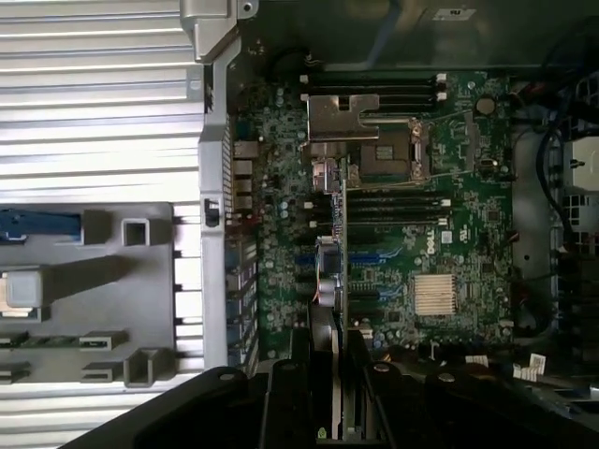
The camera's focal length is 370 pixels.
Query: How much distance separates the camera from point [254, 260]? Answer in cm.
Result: About 37.5 cm
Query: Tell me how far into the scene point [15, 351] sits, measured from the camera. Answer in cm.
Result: About 39.7 cm
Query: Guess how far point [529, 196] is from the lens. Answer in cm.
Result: About 41.5 cm
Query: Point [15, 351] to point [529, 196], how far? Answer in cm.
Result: About 59.6 cm
